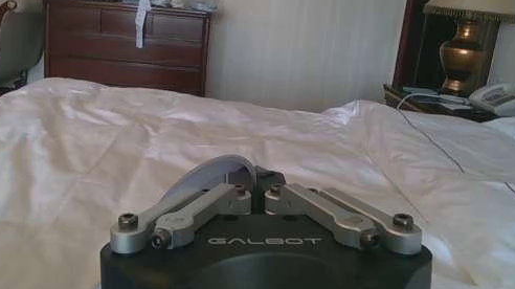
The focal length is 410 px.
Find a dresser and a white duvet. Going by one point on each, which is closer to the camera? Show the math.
Dresser: at (90, 42), depth ≈ 290.5 cm
White duvet: at (16, 192), depth ≈ 68.7 cm
Depths: 68.7 < 290.5
Answer: white duvet
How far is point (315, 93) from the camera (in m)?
3.52
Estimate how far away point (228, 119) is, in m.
1.28
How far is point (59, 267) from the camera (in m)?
0.52
